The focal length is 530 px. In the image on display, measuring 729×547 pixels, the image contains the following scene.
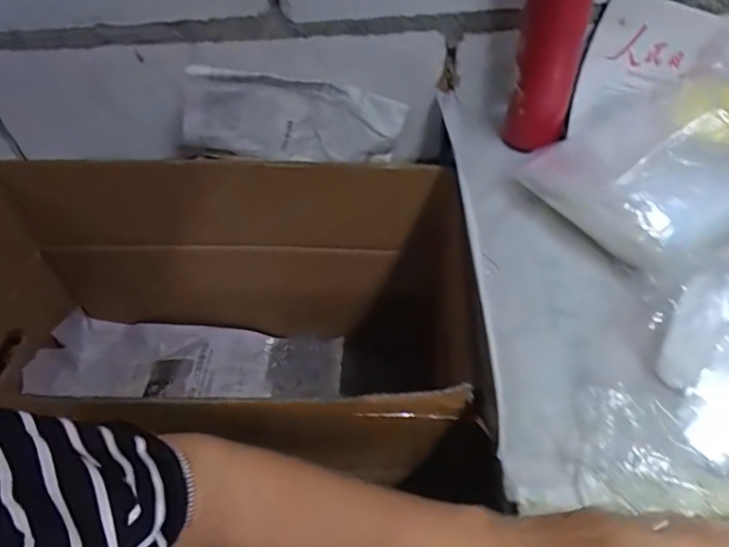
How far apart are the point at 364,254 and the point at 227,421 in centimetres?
38.2

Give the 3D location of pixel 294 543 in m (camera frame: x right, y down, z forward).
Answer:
(-0.044, 0.171, 0.339)

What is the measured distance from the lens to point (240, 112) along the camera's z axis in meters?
0.653

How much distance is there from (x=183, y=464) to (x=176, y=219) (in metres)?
0.471

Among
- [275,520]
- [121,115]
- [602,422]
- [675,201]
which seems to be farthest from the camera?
[121,115]

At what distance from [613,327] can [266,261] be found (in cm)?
51.4

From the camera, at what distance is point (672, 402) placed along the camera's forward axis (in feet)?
1.330

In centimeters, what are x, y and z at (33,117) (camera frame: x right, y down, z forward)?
(-49.0, -23.0, 79.1)

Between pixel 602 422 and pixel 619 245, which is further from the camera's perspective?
pixel 619 245

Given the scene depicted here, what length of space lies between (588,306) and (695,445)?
13.6 cm

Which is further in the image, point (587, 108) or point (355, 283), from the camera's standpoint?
point (355, 283)

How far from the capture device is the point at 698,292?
0.430 meters

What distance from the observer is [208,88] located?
639 millimetres

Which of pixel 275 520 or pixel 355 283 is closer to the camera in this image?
pixel 275 520

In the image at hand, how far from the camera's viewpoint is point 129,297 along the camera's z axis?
86.0 cm

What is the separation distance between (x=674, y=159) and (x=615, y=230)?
0.253 ft

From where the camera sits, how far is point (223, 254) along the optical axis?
2.594 feet

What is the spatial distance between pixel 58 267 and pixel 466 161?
0.618 meters

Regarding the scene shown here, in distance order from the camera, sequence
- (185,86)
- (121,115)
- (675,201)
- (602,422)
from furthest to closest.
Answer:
(121,115) > (185,86) > (675,201) > (602,422)

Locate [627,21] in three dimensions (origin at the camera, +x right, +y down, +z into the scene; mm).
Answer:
(306, -294, 622)

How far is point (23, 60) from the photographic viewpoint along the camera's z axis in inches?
25.57

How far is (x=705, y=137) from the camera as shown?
1.586ft

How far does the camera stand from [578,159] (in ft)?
1.838
